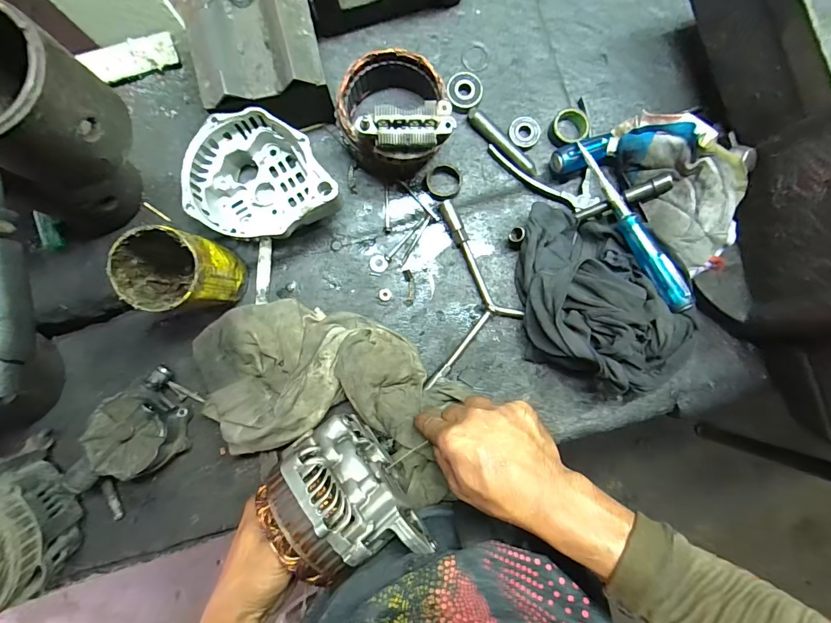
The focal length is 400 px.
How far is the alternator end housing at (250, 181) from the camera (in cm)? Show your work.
Opposite edges: (180, 185), (338, 185)
True size ≈ 16.5 cm
Apparent size = 338 - 180 = 158 px
Depth = focal length · true size / apparent size = 400 · 16.5 / 158 = 41.8 cm
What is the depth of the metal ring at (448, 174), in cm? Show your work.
Opposite edges: (423, 181), (462, 181)
True size ≈ 4.3 cm
Apparent size = 462 - 423 = 39 px
Depth = focal length · true size / apparent size = 400 · 4.3 / 39 = 44.1 cm
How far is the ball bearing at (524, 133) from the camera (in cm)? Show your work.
Opposite edges: (524, 116), (524, 150)
True size ≈ 3.9 cm
Apparent size = 150 - 116 = 34 px
Depth = focal length · true size / apparent size = 400 · 3.9 / 34 = 45.9 cm
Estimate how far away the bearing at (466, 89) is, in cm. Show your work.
Opposite edges: (464, 71), (464, 112)
True size ≈ 4.7 cm
Apparent size = 112 - 71 = 41 px
Depth = focal length · true size / apparent size = 400 · 4.7 / 41 = 45.9 cm
